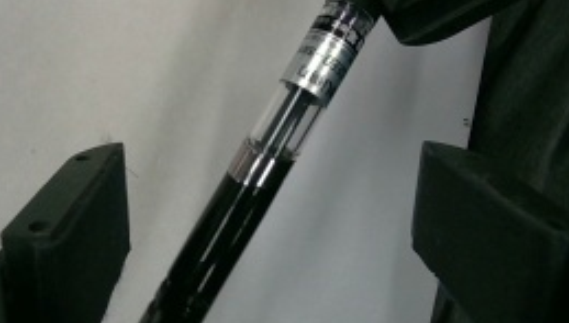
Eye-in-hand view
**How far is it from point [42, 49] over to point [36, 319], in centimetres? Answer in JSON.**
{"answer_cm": 12.2}

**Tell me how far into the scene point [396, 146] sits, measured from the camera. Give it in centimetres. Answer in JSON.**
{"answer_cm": 17.0}

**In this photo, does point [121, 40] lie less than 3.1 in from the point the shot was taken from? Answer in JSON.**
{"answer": false}

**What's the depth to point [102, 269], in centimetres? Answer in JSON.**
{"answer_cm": 8.0}

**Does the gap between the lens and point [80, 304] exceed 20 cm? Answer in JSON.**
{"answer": false}

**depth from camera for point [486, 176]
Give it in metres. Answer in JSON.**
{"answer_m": 0.086}

